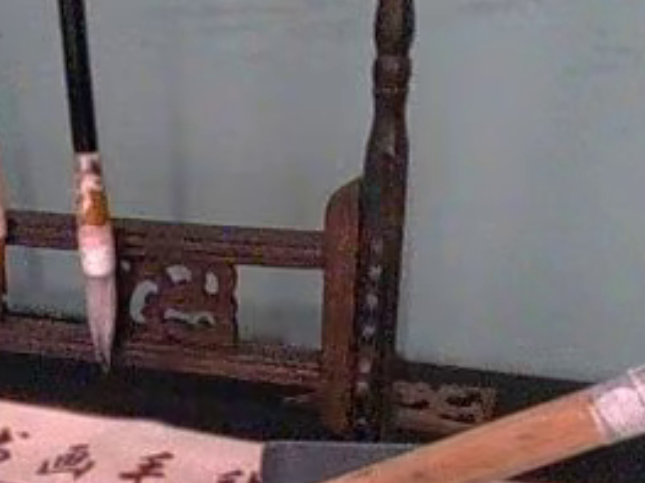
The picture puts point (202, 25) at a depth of 17 inches.
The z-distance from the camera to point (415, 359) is 19 inches.
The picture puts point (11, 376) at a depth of 17 inches.
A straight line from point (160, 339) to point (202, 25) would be 6 inches long.
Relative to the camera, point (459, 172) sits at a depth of 17 inches.
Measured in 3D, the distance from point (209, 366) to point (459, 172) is 6 inches.
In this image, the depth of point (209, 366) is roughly 14 inches.
